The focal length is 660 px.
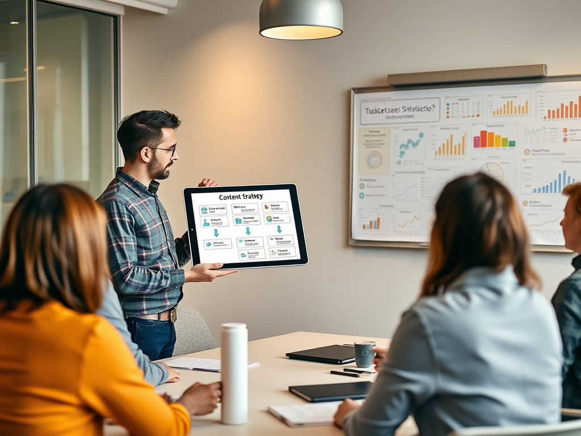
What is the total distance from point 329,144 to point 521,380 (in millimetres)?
2871

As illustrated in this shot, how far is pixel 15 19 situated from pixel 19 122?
654 millimetres

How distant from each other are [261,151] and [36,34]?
1.63m

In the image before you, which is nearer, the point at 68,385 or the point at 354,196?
the point at 68,385

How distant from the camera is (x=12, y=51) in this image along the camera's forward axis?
418 cm

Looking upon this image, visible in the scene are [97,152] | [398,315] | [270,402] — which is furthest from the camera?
[97,152]

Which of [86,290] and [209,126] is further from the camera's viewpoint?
[209,126]

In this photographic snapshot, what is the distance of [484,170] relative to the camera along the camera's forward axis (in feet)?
12.1

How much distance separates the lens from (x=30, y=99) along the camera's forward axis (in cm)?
426

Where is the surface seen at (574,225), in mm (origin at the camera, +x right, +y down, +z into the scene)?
(950, 26, 2215)

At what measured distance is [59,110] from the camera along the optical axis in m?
4.43

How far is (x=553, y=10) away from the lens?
3.48 m

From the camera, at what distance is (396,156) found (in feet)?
12.7

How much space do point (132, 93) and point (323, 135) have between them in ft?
5.11

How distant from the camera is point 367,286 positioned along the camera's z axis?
4.00 meters

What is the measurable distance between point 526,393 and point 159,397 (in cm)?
78

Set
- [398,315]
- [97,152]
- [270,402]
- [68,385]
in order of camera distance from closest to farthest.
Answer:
[68,385] < [270,402] < [398,315] < [97,152]

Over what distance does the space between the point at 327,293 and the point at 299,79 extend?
1360 mm

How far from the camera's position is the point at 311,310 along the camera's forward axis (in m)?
4.18

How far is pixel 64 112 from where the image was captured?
4.46 meters

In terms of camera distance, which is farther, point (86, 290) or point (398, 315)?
point (398, 315)

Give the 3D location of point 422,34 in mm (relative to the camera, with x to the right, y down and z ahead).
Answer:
(761, -1059, 3820)

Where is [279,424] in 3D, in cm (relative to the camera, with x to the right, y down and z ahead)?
(-3, 54, 173)
